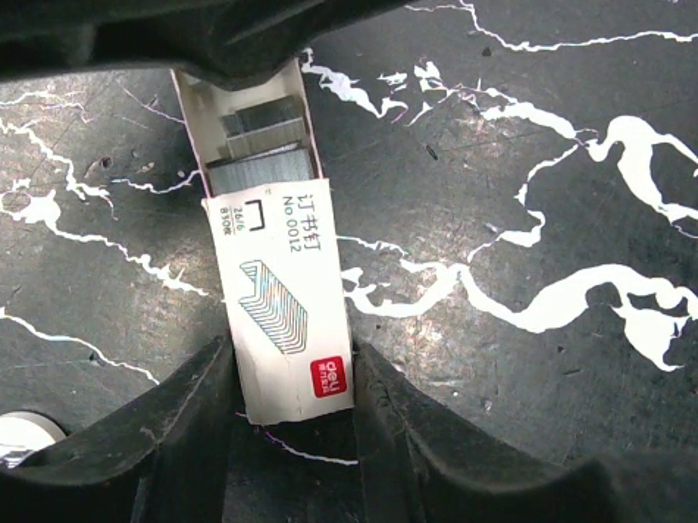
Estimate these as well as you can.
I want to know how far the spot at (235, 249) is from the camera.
130 mm
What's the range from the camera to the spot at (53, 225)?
144 mm
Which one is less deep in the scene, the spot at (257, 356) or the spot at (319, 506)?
the spot at (257, 356)
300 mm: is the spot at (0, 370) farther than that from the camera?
no
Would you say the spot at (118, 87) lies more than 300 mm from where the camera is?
no
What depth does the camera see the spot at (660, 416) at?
163 mm
